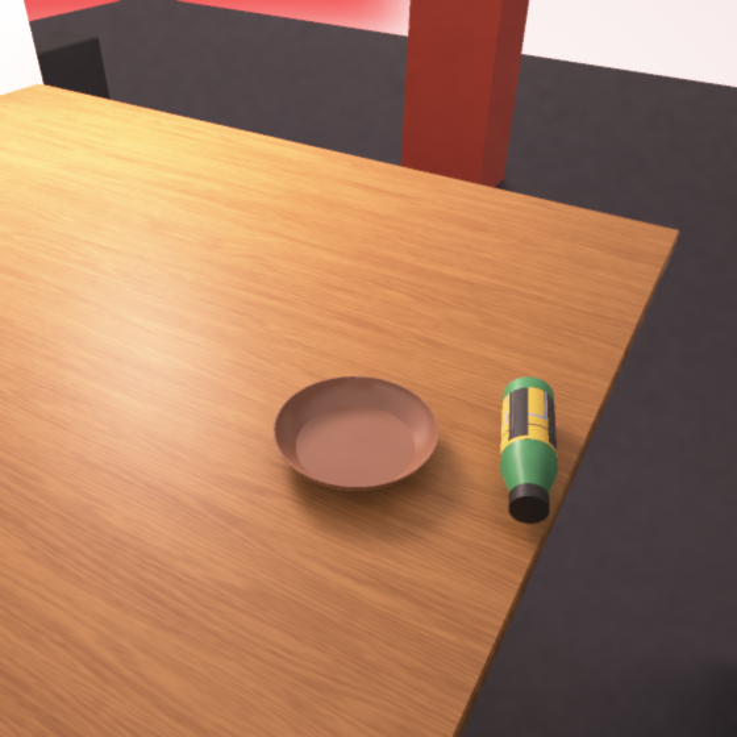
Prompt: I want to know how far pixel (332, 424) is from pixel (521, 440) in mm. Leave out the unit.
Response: 167

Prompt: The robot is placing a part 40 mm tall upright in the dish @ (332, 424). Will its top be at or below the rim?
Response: No.

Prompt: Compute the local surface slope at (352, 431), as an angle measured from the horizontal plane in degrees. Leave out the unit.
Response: 0

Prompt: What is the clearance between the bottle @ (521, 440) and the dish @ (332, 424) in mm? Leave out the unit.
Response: 52

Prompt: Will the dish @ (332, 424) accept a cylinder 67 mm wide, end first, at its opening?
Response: Yes.

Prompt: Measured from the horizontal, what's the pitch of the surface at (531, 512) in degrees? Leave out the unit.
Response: 90

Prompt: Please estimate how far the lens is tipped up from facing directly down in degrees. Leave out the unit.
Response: 53

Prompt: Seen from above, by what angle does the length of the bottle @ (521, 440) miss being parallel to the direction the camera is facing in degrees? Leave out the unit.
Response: 9

